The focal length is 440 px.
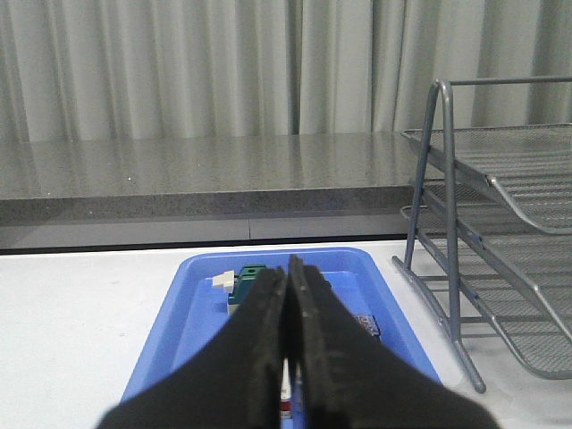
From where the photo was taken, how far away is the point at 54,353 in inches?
18.41

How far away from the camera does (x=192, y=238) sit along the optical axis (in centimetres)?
72.8

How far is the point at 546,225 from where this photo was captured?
33.9cm

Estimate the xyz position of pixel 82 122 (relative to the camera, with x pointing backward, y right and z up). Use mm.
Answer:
(-1227, -567, 199)

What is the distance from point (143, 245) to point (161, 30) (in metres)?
0.72

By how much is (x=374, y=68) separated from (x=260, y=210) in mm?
720

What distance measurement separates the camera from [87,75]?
1203mm

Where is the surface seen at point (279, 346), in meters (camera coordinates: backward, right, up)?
(-0.093, -0.002, -0.032)

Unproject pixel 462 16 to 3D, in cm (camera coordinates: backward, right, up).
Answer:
(-117.9, 46.9, 47.5)

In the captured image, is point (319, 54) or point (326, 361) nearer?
point (326, 361)

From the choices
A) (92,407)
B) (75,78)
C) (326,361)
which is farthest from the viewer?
(75,78)

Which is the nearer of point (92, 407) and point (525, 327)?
point (92, 407)

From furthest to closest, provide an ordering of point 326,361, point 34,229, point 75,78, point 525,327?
point 75,78
point 34,229
point 525,327
point 326,361

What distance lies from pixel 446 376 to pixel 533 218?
0.572ft

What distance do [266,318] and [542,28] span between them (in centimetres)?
137.5

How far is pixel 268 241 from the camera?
735 millimetres

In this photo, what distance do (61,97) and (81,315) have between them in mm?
906

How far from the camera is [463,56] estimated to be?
47.55 inches

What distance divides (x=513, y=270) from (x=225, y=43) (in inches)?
40.63

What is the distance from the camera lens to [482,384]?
0.39 metres

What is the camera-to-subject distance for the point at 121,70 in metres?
1.22

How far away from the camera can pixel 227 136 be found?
49.91 inches

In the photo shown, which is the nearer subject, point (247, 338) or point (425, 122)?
point (247, 338)
